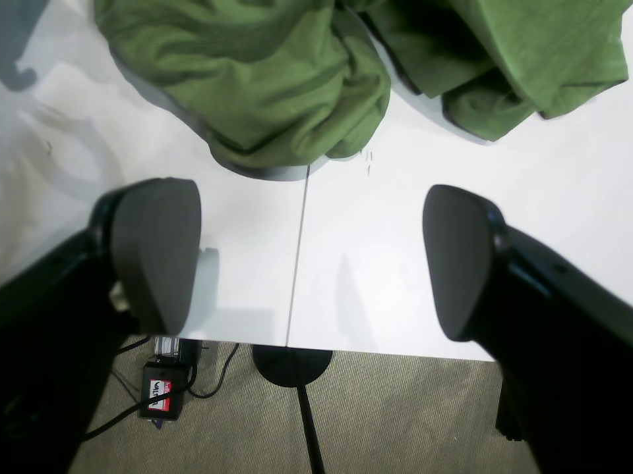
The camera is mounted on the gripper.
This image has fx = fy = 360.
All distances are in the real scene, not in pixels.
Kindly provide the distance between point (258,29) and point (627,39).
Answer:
246 millimeters
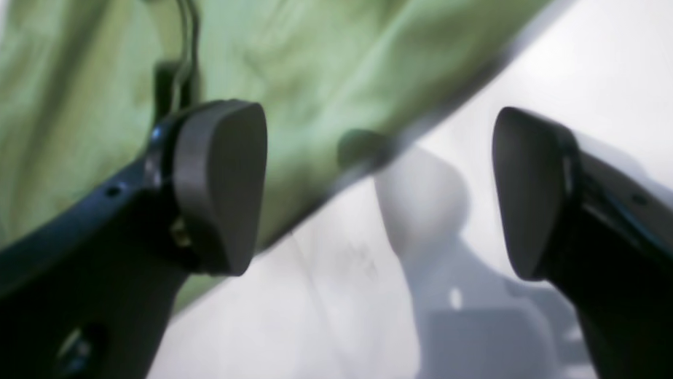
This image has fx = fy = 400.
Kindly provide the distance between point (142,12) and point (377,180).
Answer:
183 millimeters
